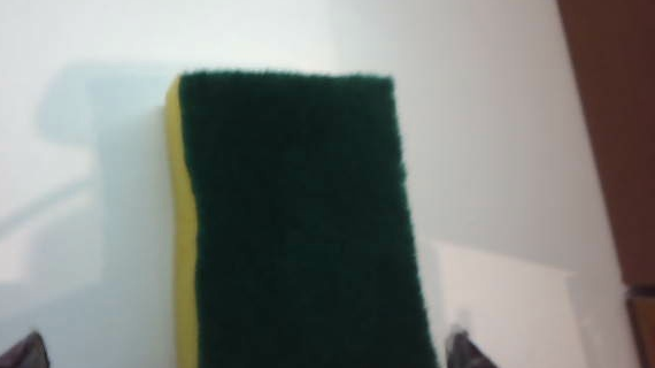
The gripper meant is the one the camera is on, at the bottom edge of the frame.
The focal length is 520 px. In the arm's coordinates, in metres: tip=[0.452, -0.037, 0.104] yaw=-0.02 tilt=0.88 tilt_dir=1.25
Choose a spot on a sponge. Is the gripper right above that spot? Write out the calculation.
Sponge: pixel (301, 320)
Spot straight below the gripper: (203, 342)
Error right in the picture ≈ 0.026 m
Error up in the picture ≈ 0.006 m
Picture right, in the arm's axes = (cos(yaw), sin(yaw)) = (cos(-0.02), sin(-0.02)) = (1.000, -0.020)
Picture up, in the arm's axes = (-sin(yaw), cos(yaw)) = (0.020, 1.000)
Move = error right · picture right + error up · picture up = 0.026 · (1.000, -0.020) + 0.006 · (0.020, 1.000) = (0.026, 0.005) m
Target = tip + move = (0.452, -0.037) + (0.026, 0.005) = (0.478, -0.032) m
Distance to move = √(0.026² + 0.005²) = 0.026 m
Lined up (within 0.02 m)? 0.026 ≥ 0.02, so no
